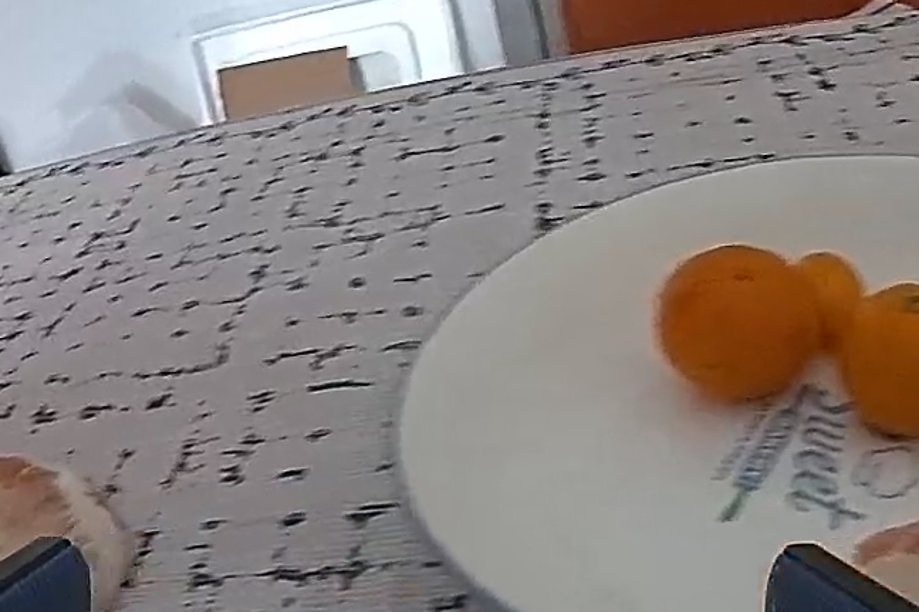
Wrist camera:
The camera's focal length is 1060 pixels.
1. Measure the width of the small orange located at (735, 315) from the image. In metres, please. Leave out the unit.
0.041
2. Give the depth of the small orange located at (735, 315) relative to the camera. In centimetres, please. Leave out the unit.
25.6
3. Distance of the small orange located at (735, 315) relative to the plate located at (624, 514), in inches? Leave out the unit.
2.2
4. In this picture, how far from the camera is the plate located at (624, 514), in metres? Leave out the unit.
0.245
